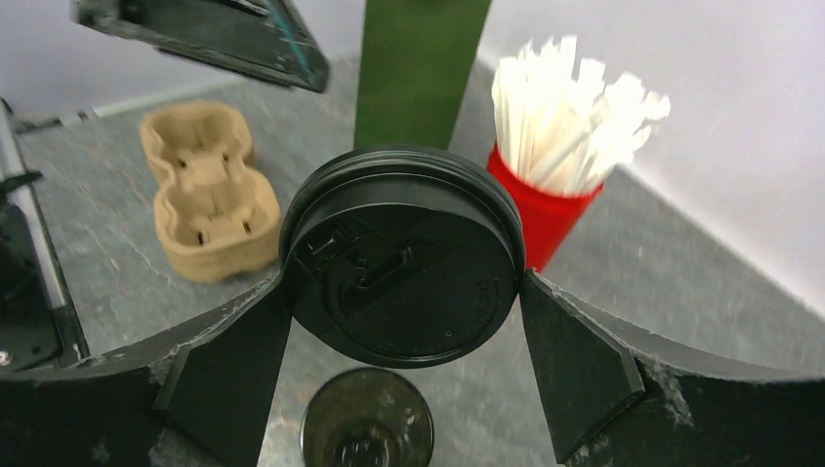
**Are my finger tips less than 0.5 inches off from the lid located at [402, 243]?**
No.

